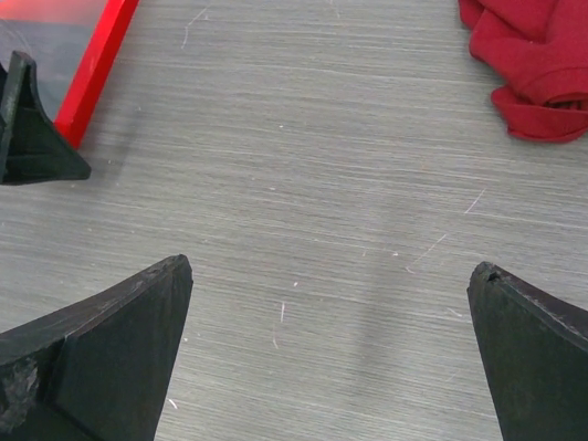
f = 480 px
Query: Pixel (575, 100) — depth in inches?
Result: 14.0 inches
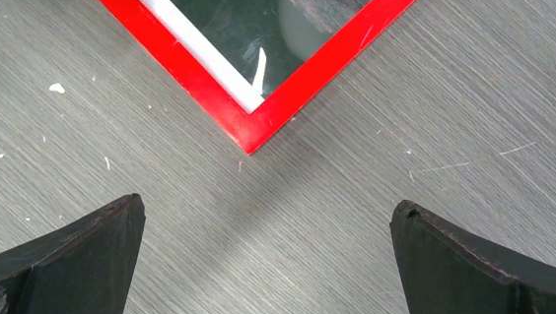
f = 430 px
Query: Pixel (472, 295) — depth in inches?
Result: 3.6 inches
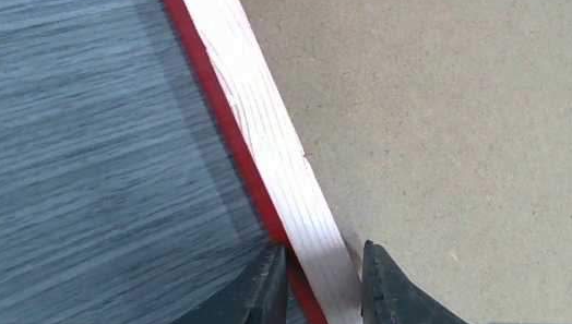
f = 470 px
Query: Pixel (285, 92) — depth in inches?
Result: 6.0 inches
